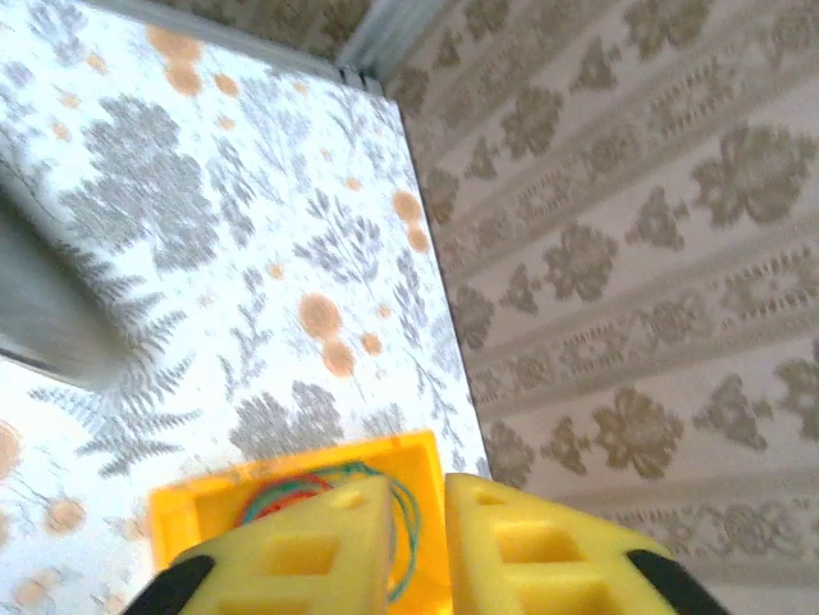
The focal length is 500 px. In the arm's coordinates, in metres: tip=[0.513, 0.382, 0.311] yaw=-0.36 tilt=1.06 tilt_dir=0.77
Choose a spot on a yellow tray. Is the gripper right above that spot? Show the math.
Yellow tray: at (192, 511)
Going straight down, the gripper lands at: (123, 544)
Offset right in the image ~ 0.025 m
Offset up in the image ~ 0.016 m
Image right, in the arm's axes = (cos(yaw), sin(yaw)) = (cos(-0.36), sin(-0.36)) = (0.936, -0.352)
Image up, in the arm's axes = (-sin(yaw), cos(yaw)) = (0.352, 0.936)
Move = offset right * image right + offset up * image up = 0.025 * (0.936, -0.352) + 0.016 * (0.352, 0.936) = (0.029, 0.006) m
Target = tip + move = (0.513, 0.382) + (0.029, 0.006) = (0.542, 0.388) m
Distance to move = sqrt(0.029**2 + 0.006**2) = 0.030 m
Lined up (within 0.02 m)? 0.030 >= 0.02, so no
